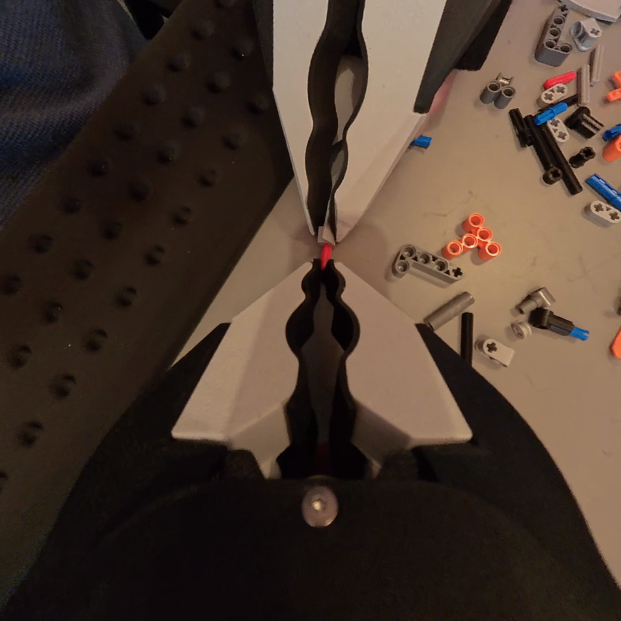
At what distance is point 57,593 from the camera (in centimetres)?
4.8

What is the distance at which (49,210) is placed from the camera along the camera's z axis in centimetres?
14.5

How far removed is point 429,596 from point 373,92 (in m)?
0.128

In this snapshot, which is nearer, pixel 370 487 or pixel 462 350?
pixel 370 487

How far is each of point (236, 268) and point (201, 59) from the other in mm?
105

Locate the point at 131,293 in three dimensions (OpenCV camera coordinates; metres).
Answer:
(-0.077, -0.008, 0.138)

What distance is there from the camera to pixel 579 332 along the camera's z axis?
0.136 meters

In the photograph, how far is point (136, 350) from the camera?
0.450 feet

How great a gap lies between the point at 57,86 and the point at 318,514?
0.227 m

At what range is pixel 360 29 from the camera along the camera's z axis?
0.095 m

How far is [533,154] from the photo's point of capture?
153mm

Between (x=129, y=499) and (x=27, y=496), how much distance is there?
11.5 cm

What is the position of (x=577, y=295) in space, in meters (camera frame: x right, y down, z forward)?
(0.130, -0.007, 0.144)

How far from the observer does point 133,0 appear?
14.89 inches

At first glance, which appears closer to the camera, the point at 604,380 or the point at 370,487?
the point at 370,487

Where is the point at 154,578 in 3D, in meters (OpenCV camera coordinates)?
(-0.021, 0.036, 0.045)

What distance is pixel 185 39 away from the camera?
15.2 cm

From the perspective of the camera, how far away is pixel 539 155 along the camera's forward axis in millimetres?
151

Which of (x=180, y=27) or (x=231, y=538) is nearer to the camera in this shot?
(x=231, y=538)

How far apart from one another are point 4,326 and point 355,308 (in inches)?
5.93

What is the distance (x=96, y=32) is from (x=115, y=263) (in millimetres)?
145
